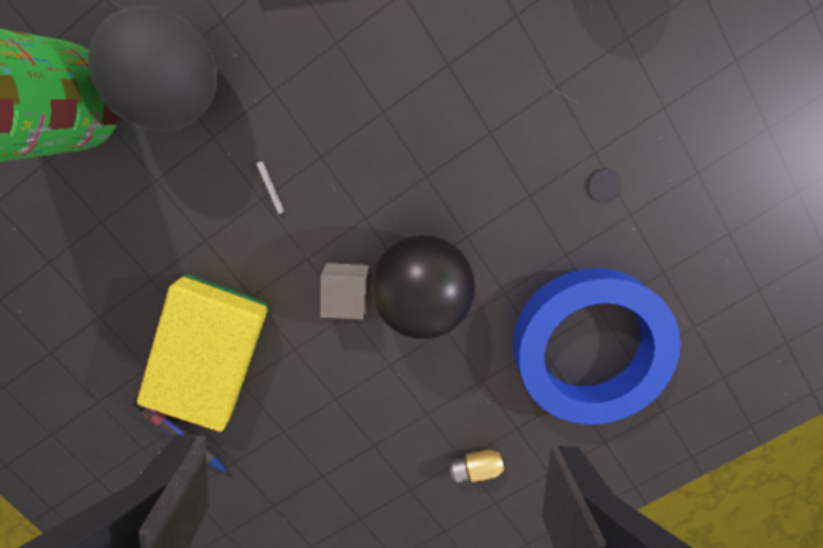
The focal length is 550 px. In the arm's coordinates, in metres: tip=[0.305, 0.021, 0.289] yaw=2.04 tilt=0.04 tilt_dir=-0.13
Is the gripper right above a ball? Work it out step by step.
Ball: pixel (423, 287)
Spot straight below the gripper: (394, 260)
Offset right in the picture ~ 0.019 m
Offset up in the picture ~ -0.012 m
Picture right, in the arm's axes = (cos(yaw), sin(yaw)) = (cos(2.04), sin(2.04)) = (-0.452, 0.892)
Picture up, in the arm's axes = (-sin(yaw), cos(yaw)) = (-0.892, -0.452)
Move = offset right * picture right + offset up * picture up = 0.019 * (-0.452, 0.892) + (-0.012) * (-0.892, -0.452) = (0.002, 0.022) m
Goal = tip + move = (0.305, 0.021) + (0.002, 0.022) = (0.307, 0.043) m
Length of the move = sqrt(0.002**2 + 0.022**2) = 0.022 m
Lined up (within 0.02 m)? 0.022 >= 0.02, so no
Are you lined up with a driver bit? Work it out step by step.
Driver bit: pixel (269, 186)
Spot straight below the gripper: (394, 260)
Offset right in the picture ~ -0.085 m
Offset up in the picture ~ 0.034 m
Picture right, in the arm's axes = (cos(yaw), sin(yaw)) = (cos(2.04), sin(2.04)) = (-0.452, 0.892)
Picture up, in the arm's axes = (-sin(yaw), cos(yaw)) = (-0.892, -0.452)
Move = offset right * picture right + offset up * picture up = -0.085 * (-0.452, 0.892) + 0.034 * (-0.892, -0.452) = (0.008, -0.091) m
Goal = tip + move = (0.305, 0.021) + (0.008, -0.091) = (0.313, -0.070) m
Length of the move = sqrt(0.008**2 + (-0.091)**2) = 0.091 m
Lined up (within 0.02 m)? 0.091 >= 0.02, so no
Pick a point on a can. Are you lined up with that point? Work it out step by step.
Can: pixel (2, 96)
Spot straight below the gripper: (394, 260)
Offset right in the picture ~ -0.177 m
Offset up in the picture ~ 0.085 m
Picture right, in the arm's axes = (cos(yaw), sin(yaw)) = (cos(2.04), sin(2.04)) = (-0.452, 0.892)
Picture up, in the arm's axes = (-sin(yaw), cos(yaw)) = (-0.892, -0.452)
Move = offset right * picture right + offset up * picture up = -0.177 * (-0.452, 0.892) + 0.085 * (-0.892, -0.452) = (0.004, -0.196) m
Goal = tip + move = (0.305, 0.021) + (0.004, -0.196) = (0.309, -0.175) m
Length of the move = sqrt(0.004**2 + (-0.196)**2) = 0.196 m
Lined up (within 0.02 m)? 0.196 >= 0.02, so no
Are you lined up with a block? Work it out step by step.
Block: pixel (344, 290)
Spot straight below the gripper: (394, 260)
Offset right in the picture ~ -0.031 m
Offset up in the picture ~ -0.028 m
Picture right, in the arm's axes = (cos(yaw), sin(yaw)) = (cos(2.04), sin(2.04)) = (-0.452, 0.892)
Picture up, in the arm's axes = (-sin(yaw), cos(yaw)) = (-0.892, -0.452)
Move = offset right * picture right + offset up * picture up = -0.031 * (-0.452, 0.892) + (-0.028) * (-0.892, -0.452) = (0.039, -0.015) m
Goal = tip + move = (0.305, 0.021) + (0.039, -0.015) = (0.344, 0.006) m
Length of the move = sqrt(0.039**2 + (-0.015)**2) = 0.042 m
Lined up (within 0.02 m)? 0.042 >= 0.02, so no
